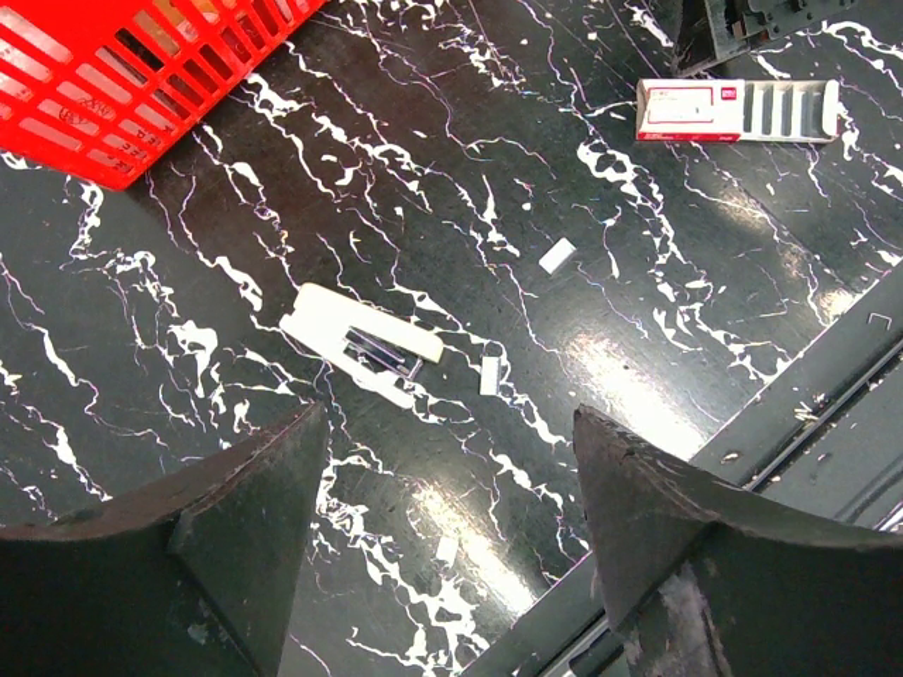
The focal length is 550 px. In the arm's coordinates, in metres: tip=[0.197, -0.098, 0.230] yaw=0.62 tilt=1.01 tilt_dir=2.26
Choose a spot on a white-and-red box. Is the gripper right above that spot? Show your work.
White-and-red box: at (725, 112)
Going straight down, the gripper lands at: (483, 420)
Gap right in the picture ≈ 0.163 m
Gap up in the picture ≈ 0.207 m
Picture right, in the arm's axes = (cos(yaw), sin(yaw)) = (cos(0.62), sin(0.62)) = (0.814, 0.581)
Picture up, in the arm's axes = (-sin(yaw), cos(yaw)) = (-0.581, 0.814)
Move = gap right * picture right + gap up * picture up = 0.163 * (0.814, 0.581) + 0.207 * (-0.581, 0.814) = (0.012, 0.263) m
New position = tip + move = (0.197, -0.098) + (0.012, 0.263) = (0.209, 0.165) m
Distance to move = sqrt(0.012^2 + 0.263^2) = 0.263 m
Lined up (within 0.02 m)? 0.263 >= 0.02, so no
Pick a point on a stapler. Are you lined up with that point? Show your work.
Stapler: at (374, 346)
Going straight down, the gripper lands at: (483, 420)
Gap right in the picture ≈ -0.073 m
Gap up in the picture ≈ 0.048 m
Picture right, in the arm's axes = (cos(yaw), sin(yaw)) = (cos(0.62), sin(0.62)) = (0.814, 0.581)
Picture up, in the arm's axes = (-sin(yaw), cos(yaw)) = (-0.581, 0.814)
Move = gap right * picture right + gap up * picture up = -0.073 * (0.814, 0.581) + 0.048 * (-0.581, 0.814) = (-0.087, -0.003) m
New position = tip + move = (0.197, -0.098) + (-0.087, -0.003) = (0.110, -0.101) m
Distance to move = sqrt((-0.087)^2 + (-0.003)^2) = 0.087 m
Lined up (within 0.02 m)? 0.087 >= 0.02, so no
